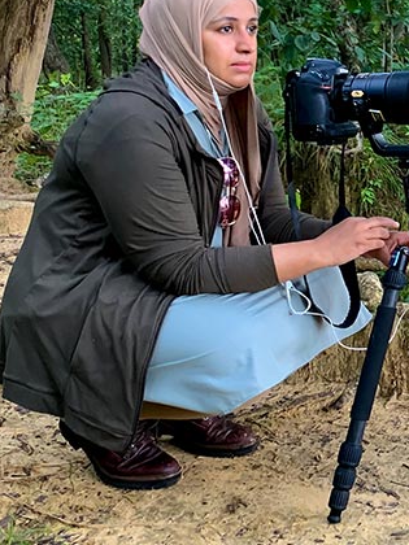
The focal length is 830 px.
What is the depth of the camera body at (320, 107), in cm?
193.9
